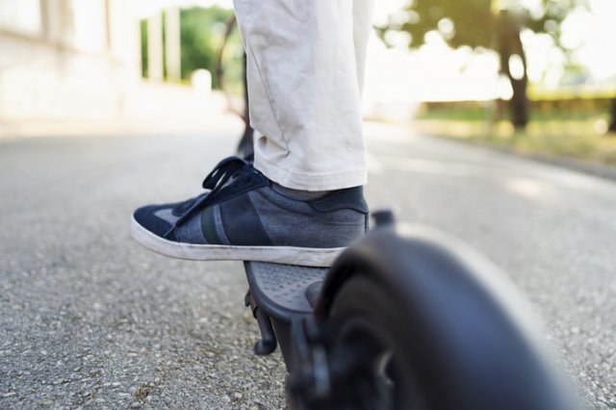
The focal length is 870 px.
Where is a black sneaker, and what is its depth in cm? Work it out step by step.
Pixel: (253, 220)
Edge pixels: (132, 220), (367, 222)
Apparent size = sqrt((367 - 132)^2 + (222 - 220)^2) = 235 px
Physical size ≈ 28.9 cm
Distance = focal length * physical size / apparent size = 870 * 28.9 / 235 = 107.0 cm
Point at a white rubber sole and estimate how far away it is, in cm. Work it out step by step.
Pixel: (235, 250)
Edge pixels: (133, 237), (335, 258)
Apparent size = sqrt((335 - 133)^2 + (258 - 237)^2) = 203 px
Physical size ≈ 25.1 cm
Distance = focal length * physical size / apparent size = 870 * 25.1 / 203 = 107.6 cm
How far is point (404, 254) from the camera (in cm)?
75.6
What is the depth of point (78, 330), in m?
1.179
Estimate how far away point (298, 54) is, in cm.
101.7
